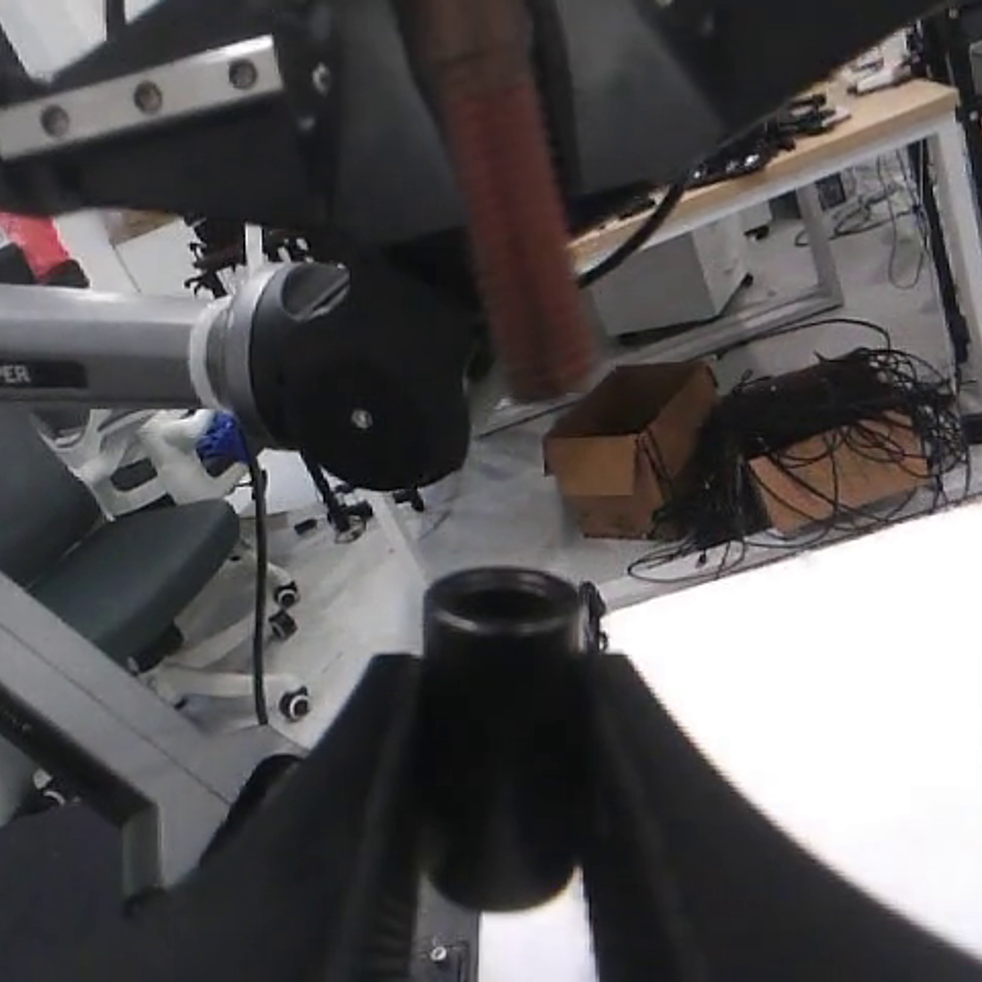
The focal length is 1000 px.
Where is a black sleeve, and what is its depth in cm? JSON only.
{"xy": [504, 786], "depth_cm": 10.5}
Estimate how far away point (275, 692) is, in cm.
214.2
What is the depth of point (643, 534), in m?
2.16
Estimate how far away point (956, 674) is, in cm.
58.0
